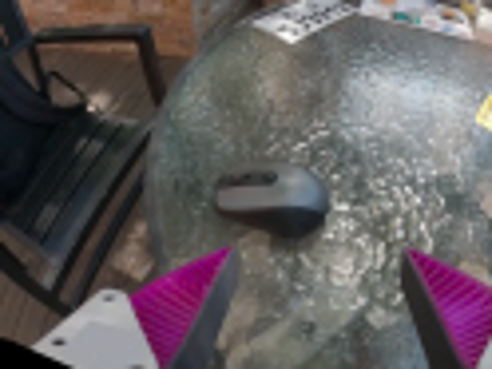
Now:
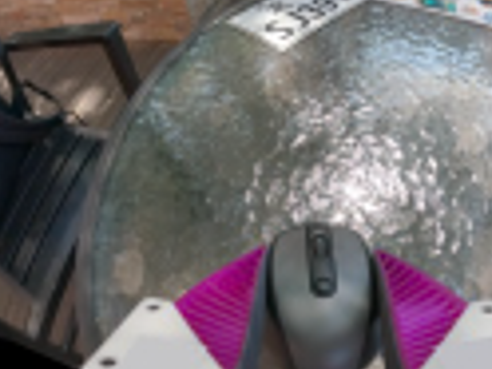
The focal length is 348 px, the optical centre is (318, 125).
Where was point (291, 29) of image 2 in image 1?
[295, 31]
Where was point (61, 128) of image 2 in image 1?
[84, 115]
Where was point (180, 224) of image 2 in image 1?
[225, 136]
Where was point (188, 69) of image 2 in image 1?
[224, 52]
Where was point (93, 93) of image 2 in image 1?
[100, 98]
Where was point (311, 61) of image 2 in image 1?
[311, 51]
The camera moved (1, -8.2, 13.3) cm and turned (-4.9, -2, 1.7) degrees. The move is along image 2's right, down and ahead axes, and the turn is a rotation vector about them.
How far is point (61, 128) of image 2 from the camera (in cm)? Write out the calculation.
Same point in image 1: (84, 115)
Lens distortion: too large to triangulate
Estimated depth ≈ 64.5 cm
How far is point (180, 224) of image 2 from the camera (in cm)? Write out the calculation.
Same point in image 1: (225, 136)
Lens distortion: too large to triangulate
Estimated depth ≈ 21.1 cm
